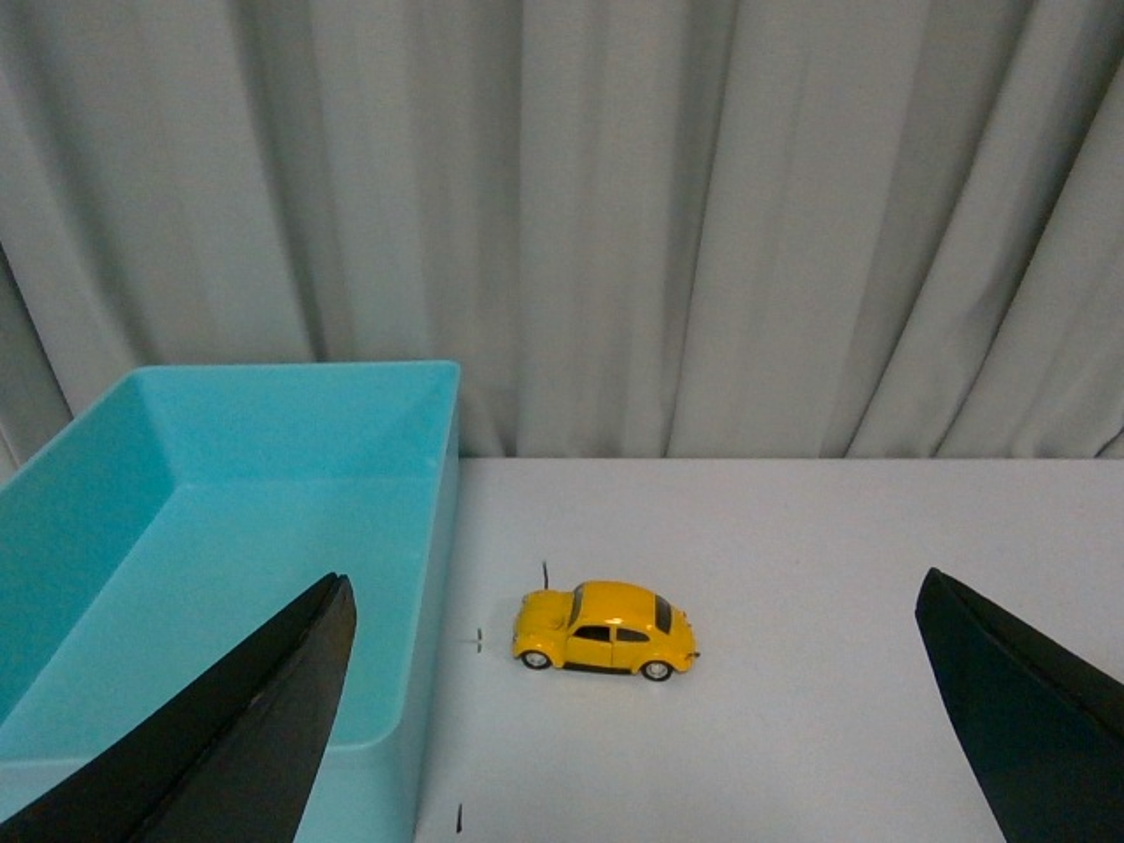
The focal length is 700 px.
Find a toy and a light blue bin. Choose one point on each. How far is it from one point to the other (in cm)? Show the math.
Toy: at (606, 627), depth ~ 38.8 cm
Light blue bin: at (204, 492), depth ~ 53.8 cm
Offset across the image ~ 30.7 cm
Depth offset = 53.8 - 38.8 = 15.0 cm
Straight-line distance = sqrt(offset across the image**2 + depth offset**2) = sqrt(30.7**2 + 15.0**2) = 34.2 cm
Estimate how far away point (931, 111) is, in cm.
44.7
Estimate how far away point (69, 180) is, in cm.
45.3
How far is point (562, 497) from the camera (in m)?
0.545
